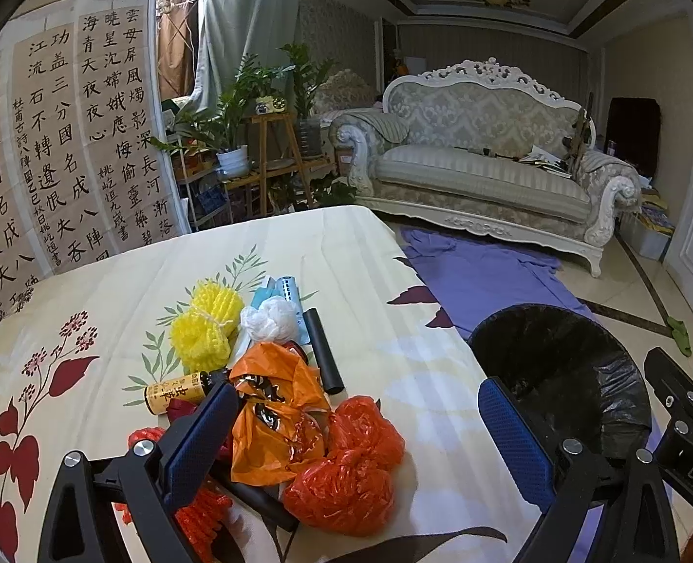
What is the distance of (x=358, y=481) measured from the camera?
0.11 metres

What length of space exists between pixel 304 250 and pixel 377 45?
5.22 meters

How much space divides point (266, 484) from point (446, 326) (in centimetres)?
19.0

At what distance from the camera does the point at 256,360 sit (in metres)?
0.16

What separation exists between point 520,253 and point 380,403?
64.41 inches

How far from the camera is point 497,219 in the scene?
1.50 metres

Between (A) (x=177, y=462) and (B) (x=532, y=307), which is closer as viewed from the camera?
(A) (x=177, y=462)

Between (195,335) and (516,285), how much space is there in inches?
56.07

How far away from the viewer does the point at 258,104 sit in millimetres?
1216

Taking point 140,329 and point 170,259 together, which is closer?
point 140,329

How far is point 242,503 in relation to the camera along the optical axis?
0.13 meters

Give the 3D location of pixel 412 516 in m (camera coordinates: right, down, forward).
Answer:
(0.035, 0.129, 0.124)

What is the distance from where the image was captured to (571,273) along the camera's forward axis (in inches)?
53.39

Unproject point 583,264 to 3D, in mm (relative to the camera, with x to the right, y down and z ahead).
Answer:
(1464, -133, 1429)

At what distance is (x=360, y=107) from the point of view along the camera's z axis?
3357 mm

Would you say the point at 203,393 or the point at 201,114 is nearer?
the point at 203,393

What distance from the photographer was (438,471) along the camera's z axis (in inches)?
5.74
